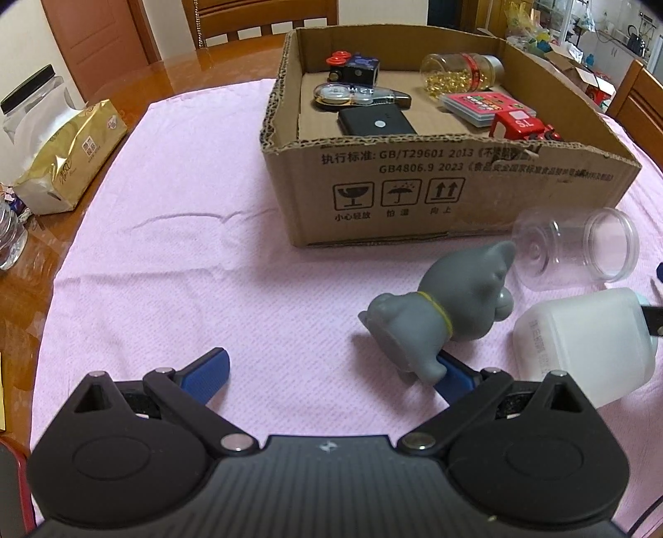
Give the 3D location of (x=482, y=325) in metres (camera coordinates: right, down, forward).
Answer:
(0.065, 0.020, 0.118)

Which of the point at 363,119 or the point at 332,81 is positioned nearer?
the point at 363,119

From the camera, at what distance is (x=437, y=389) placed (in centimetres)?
12.2

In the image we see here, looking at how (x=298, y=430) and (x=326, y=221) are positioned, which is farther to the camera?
(x=326, y=221)

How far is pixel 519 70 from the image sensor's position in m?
0.233

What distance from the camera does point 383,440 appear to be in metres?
0.060

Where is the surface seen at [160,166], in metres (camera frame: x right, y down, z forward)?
(-0.155, -0.104, 0.243)

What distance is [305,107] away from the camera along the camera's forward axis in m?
0.245

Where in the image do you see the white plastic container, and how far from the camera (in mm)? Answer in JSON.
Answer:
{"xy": [580, 343], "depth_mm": 105}

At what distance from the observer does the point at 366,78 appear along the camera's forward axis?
0.243 metres

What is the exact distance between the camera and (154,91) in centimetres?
35.0

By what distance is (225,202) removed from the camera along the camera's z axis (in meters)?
0.211

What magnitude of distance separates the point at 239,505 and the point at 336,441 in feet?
0.087

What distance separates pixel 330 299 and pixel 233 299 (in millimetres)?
56

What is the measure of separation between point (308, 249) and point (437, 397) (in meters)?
0.112

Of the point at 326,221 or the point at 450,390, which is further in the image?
the point at 326,221

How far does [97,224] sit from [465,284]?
28.2 cm

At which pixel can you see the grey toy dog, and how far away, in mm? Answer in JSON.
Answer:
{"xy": [443, 318], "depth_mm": 118}

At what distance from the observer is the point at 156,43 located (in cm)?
137.1

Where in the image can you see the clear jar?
[576,248]

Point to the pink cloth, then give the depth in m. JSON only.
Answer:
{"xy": [206, 289], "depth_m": 0.177}

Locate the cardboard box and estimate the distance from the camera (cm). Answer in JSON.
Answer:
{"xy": [414, 198], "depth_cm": 15.2}
